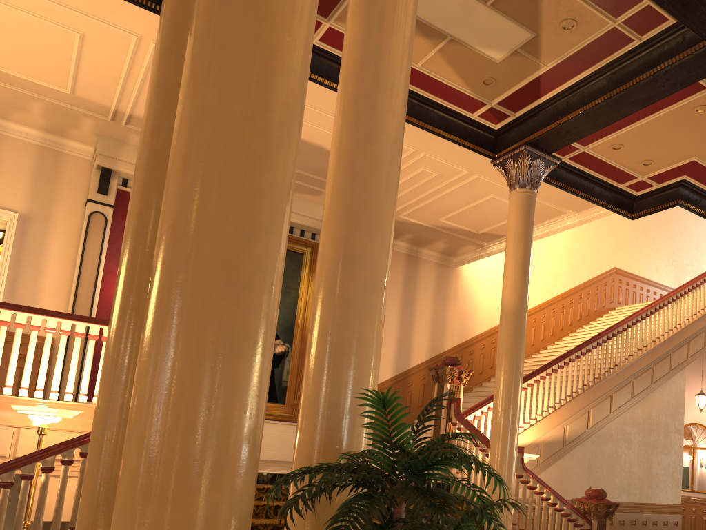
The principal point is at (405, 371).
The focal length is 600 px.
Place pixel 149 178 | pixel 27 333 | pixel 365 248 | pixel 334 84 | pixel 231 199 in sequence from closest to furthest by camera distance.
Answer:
pixel 231 199 → pixel 149 178 → pixel 365 248 → pixel 334 84 → pixel 27 333

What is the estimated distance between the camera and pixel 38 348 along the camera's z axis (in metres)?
9.20

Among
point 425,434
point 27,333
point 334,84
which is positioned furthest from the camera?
point 425,434

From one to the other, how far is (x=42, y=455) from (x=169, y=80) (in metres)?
3.63

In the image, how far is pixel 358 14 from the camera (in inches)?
114

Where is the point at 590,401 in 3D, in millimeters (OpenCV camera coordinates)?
(3239, 499, 10180)

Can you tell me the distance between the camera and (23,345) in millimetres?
9076

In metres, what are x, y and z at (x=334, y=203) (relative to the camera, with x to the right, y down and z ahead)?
(-0.31, -0.78, 2.77)

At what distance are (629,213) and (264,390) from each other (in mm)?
9281

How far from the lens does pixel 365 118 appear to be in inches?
110

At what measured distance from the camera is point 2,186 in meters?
9.06

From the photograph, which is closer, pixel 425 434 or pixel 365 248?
pixel 365 248

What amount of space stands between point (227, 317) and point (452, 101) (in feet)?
22.2

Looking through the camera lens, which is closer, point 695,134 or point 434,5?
point 434,5

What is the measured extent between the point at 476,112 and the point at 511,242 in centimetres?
169

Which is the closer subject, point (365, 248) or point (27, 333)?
point (365, 248)

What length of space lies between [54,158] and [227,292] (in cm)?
992

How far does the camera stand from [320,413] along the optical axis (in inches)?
103

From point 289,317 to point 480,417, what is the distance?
4.33 meters

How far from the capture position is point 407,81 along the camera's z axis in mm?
2941

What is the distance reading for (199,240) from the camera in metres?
1.52

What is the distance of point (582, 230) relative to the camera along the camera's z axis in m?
16.1

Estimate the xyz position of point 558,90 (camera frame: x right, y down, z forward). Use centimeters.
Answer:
(179, -326, 696)
